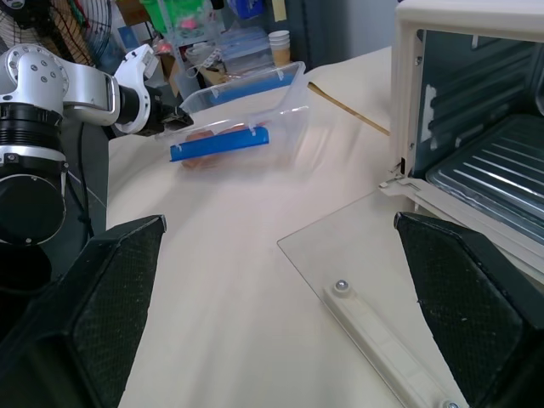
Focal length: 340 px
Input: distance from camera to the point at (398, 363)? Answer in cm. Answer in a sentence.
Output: The point at (398, 363) sits about 21.8 cm away.
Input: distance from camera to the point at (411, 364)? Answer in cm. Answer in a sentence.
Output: The point at (411, 364) sits about 21.7 cm away.
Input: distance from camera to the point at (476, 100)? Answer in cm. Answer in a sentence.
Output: The point at (476, 100) sits about 31.2 cm away.
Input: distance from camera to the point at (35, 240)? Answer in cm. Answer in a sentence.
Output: The point at (35, 240) sits about 28.5 cm away.
